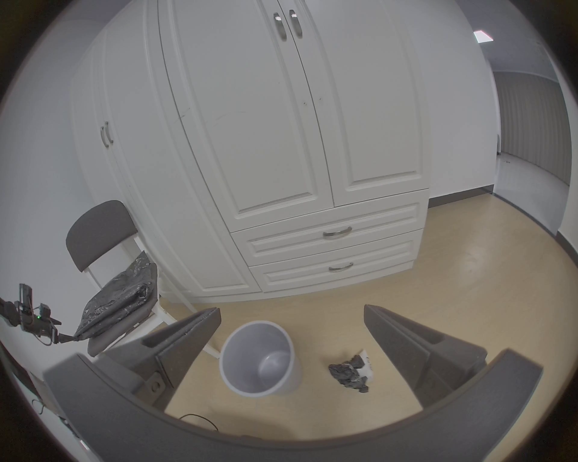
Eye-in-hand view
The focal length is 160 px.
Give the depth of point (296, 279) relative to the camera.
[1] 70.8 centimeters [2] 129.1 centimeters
1
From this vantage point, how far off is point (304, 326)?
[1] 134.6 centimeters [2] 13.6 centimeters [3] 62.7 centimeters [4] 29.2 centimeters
3
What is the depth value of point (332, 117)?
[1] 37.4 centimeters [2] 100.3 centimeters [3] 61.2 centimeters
1
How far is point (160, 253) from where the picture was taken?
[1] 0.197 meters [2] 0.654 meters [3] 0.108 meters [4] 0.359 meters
2
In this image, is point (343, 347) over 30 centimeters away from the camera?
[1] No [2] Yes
2
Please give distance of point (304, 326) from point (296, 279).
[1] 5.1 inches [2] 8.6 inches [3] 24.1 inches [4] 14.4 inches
2
